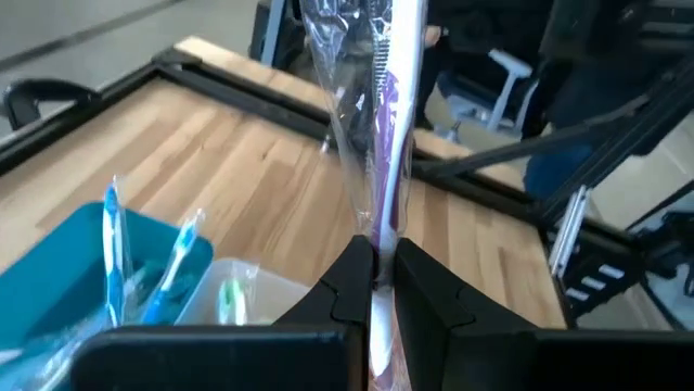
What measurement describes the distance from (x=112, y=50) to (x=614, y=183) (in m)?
3.69

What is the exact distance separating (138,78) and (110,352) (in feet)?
2.11

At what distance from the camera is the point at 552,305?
1.710 ft

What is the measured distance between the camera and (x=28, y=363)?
0.24 metres

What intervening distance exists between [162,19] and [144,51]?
525 millimetres

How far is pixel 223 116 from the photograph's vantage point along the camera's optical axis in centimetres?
58.5

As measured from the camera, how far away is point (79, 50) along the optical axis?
1.96 metres

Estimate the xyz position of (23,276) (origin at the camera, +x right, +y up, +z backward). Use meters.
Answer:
(-0.256, -0.061, -0.273)

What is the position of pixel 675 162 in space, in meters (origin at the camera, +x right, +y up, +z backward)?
(2.756, 0.305, -2.940)

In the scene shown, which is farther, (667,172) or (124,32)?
(667,172)

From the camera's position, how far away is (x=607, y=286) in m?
0.69

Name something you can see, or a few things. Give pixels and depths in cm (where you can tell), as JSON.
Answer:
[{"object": "teal bin", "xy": [54, 261], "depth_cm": 29.9}, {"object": "clear wrapper", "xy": [387, 120]}]

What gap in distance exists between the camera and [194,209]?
435 millimetres

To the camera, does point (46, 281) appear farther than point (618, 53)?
Yes

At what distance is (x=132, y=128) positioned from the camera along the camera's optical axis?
49.6 centimetres

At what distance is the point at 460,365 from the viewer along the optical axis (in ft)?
0.18

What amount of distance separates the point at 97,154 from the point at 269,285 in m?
0.30

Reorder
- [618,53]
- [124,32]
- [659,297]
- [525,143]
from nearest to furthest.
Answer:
[618,53] < [525,143] < [659,297] < [124,32]
